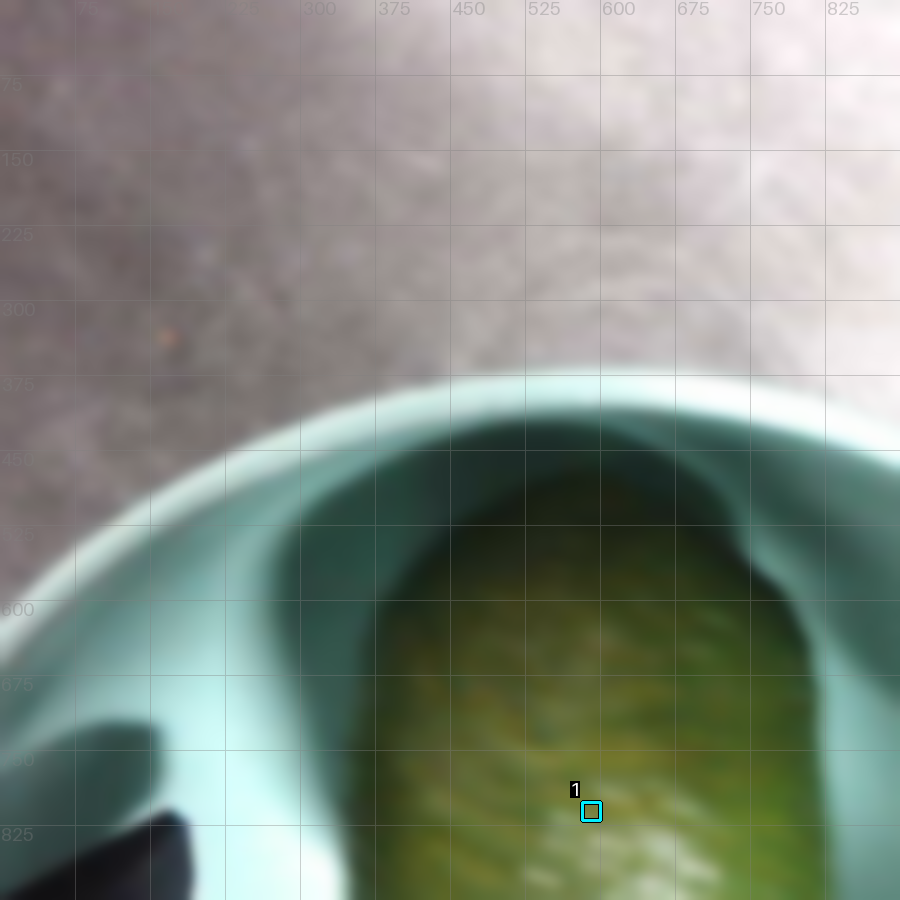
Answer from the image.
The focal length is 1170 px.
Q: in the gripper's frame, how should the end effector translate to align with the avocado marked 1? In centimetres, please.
left by 0.4 centimetres and up by 0.9 centimetres
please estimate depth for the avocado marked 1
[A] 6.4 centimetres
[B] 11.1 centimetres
[B]
